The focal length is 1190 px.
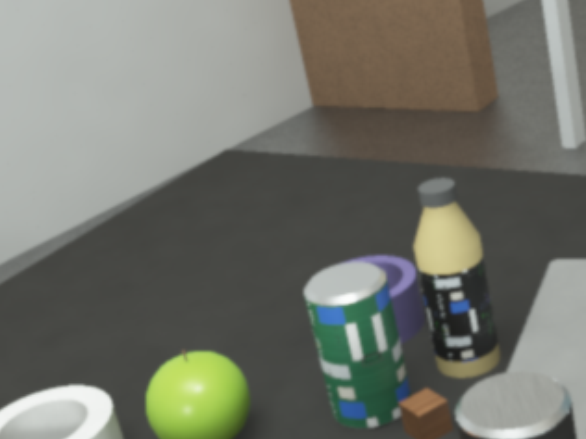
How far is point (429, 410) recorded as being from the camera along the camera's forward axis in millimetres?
910

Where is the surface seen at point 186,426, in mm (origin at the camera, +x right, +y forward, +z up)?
(-82, 940, -162)

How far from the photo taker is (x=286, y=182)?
1502 mm

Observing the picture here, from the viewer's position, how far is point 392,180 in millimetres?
1431

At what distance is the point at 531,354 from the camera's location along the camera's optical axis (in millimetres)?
979

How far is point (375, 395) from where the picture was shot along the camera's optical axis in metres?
0.938

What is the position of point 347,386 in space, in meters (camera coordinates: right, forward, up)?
(0.044, 0.937, -0.131)

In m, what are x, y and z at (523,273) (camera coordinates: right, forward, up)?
(0.224, 1.139, -0.052)

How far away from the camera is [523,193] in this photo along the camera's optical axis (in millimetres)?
1311

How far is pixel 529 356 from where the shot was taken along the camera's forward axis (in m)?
0.977

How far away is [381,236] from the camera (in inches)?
50.82

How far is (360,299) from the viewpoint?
906 millimetres
